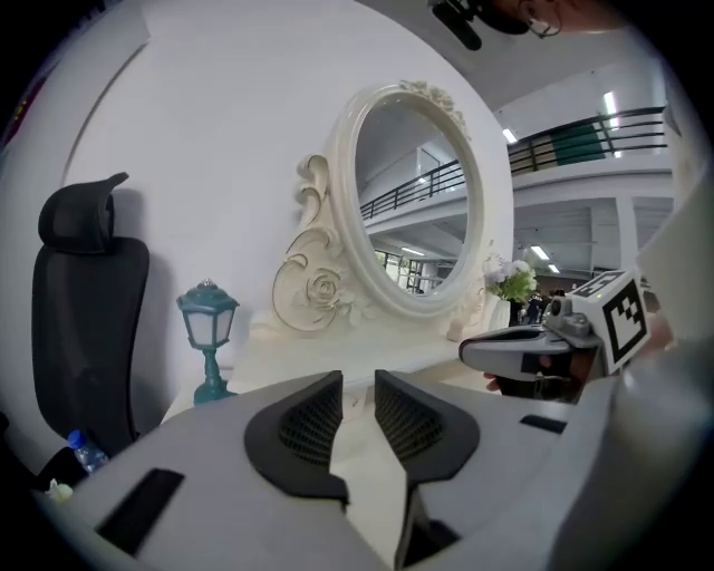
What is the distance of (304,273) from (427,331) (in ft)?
1.14

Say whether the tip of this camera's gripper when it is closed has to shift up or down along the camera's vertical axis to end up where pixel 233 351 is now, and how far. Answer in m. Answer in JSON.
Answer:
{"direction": "down", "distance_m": 0.080}

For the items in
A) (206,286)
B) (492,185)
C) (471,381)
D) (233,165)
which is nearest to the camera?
(206,286)

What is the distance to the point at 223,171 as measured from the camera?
0.26 m

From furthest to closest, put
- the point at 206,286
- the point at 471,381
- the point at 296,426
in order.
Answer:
the point at 471,381, the point at 206,286, the point at 296,426

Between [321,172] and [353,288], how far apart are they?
219mm

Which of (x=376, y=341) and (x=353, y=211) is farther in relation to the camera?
(x=376, y=341)

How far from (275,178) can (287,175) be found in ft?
0.09

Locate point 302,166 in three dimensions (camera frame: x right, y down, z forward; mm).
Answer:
(-95, -209, 250)

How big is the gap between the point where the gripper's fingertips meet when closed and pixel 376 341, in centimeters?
25.5

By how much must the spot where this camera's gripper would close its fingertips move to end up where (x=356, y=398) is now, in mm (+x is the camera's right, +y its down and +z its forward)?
(-9, 106, 99)

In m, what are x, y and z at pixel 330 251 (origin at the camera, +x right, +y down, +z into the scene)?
(-0.046, -0.060, 0.289)

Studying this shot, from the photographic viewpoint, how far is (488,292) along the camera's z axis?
537 mm

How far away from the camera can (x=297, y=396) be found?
0.242 feet

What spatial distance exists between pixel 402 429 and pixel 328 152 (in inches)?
14.78

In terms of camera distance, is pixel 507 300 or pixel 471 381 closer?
pixel 471 381

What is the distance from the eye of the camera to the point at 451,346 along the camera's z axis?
35.5cm

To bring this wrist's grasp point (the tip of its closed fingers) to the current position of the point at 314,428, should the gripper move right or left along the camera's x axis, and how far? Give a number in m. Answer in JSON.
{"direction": "left", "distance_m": 0.032}

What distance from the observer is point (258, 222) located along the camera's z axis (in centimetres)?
30.1

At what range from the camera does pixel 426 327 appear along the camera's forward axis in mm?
419

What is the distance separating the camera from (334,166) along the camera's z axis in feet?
0.84

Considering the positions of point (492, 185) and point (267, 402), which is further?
point (492, 185)

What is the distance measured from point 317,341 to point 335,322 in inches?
1.90

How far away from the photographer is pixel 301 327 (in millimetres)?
281

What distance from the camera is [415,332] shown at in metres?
0.41

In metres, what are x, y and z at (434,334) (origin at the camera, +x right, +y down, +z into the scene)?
(0.213, 0.133, 0.427)

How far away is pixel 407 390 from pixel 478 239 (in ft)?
1.92
